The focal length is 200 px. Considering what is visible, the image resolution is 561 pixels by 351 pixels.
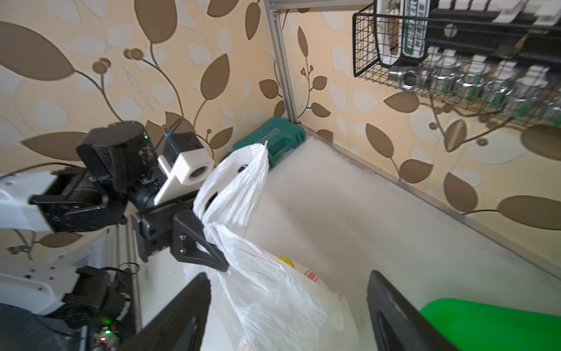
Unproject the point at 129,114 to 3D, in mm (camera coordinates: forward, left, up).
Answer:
(572, 455, 156)

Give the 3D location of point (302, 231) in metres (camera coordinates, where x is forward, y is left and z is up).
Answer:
(0.521, -0.047, -0.148)

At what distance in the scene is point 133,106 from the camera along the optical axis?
0.570 metres

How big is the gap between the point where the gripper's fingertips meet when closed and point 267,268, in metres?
0.108

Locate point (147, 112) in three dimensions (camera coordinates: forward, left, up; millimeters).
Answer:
(595, 418, 168)

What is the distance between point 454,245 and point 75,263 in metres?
1.057

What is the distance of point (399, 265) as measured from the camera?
41.8cm

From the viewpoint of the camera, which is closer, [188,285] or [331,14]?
[188,285]

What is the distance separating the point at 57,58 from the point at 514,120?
93.1 centimetres

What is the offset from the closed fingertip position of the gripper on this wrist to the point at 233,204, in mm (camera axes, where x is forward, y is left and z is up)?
(115, 56, 18)

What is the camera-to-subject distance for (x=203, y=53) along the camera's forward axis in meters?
0.613

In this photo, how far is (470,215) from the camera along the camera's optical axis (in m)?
0.465

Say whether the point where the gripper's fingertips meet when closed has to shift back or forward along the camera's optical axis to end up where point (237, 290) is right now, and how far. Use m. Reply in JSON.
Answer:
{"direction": "forward", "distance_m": 0.105}

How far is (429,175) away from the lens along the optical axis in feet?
1.614

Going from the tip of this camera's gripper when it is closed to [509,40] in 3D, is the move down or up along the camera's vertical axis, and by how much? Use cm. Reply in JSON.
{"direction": "up", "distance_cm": 16.1}

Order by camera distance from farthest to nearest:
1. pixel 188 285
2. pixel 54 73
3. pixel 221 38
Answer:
pixel 221 38, pixel 54 73, pixel 188 285

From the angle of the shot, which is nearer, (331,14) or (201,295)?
(201,295)

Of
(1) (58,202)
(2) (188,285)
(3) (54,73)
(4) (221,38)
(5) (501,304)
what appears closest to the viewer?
(2) (188,285)

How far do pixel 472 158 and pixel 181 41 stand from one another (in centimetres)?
77.7

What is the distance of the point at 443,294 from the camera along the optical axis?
370 mm

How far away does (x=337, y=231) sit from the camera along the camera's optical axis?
500 millimetres

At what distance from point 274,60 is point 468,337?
858 millimetres

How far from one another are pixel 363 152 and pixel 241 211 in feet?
1.700

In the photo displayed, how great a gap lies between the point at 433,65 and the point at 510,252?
0.414 metres

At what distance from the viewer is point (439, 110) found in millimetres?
401

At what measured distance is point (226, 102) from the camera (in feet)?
2.375

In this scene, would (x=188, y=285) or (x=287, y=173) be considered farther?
(x=287, y=173)
